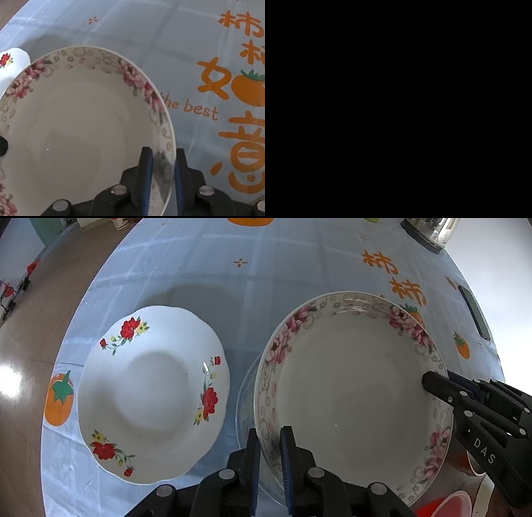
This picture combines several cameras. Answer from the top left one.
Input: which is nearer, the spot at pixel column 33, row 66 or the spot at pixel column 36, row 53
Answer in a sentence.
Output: I'd say the spot at pixel column 33, row 66.
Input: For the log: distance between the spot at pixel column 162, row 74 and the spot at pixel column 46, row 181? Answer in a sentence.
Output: I'd say 17.9 centimetres.
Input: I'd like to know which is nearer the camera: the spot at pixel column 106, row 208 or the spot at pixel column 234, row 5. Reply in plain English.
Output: The spot at pixel column 106, row 208, by the look of it.
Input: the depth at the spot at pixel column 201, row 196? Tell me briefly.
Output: About 6.9 centimetres from the camera.
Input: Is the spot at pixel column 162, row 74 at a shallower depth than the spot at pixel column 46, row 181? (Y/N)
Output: N
